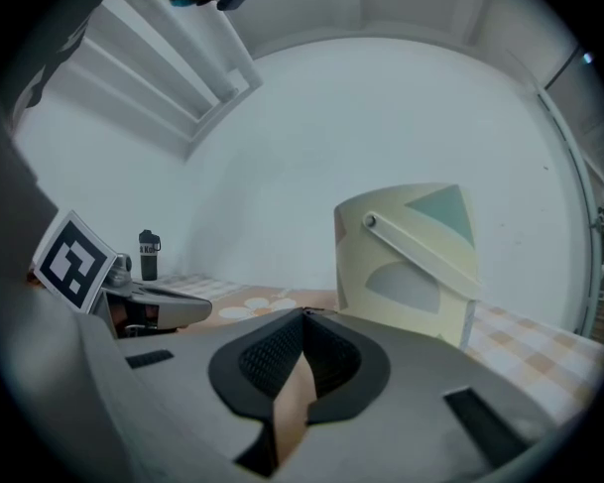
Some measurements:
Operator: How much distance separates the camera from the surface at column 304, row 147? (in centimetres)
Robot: 52.3 centimetres
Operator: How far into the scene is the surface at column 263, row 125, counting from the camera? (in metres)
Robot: 0.586 metres
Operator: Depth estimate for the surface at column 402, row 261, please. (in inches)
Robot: 4.0 inches
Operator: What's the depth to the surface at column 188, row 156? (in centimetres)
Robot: 73.3 centimetres
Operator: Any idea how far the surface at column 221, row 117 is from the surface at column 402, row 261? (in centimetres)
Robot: 111.8 centimetres
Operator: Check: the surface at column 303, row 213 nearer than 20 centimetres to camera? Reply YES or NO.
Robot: NO
